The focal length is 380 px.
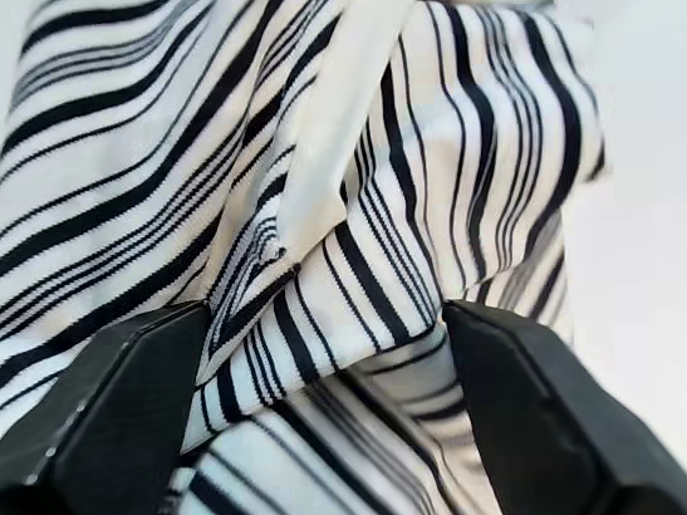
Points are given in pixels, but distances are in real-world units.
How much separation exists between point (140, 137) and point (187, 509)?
0.09 metres

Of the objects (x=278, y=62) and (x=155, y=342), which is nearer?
(x=155, y=342)

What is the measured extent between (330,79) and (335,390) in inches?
2.98

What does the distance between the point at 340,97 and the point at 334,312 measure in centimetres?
5.2

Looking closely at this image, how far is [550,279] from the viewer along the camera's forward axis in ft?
0.40

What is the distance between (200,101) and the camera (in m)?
0.11

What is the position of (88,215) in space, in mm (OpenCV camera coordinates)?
(-64, -10, 94)

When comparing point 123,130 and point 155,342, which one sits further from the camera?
point 123,130

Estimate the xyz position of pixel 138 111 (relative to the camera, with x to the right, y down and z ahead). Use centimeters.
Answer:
(-5.5, -3.9, 10.4)

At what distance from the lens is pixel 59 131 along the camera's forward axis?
0.10 m

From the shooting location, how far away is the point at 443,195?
0.326ft

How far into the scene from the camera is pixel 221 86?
10.7 centimetres

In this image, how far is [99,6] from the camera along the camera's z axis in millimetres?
107

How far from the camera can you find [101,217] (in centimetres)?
9.5

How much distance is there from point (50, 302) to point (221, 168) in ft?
0.17

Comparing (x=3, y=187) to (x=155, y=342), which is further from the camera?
(x=3, y=187)

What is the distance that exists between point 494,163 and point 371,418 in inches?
2.87

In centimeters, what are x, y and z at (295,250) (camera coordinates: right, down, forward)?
(-1.1, -0.2, 8.9)

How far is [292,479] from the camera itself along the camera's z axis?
3.32 inches

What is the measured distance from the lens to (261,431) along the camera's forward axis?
0.09 m

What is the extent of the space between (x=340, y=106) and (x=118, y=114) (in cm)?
5.9
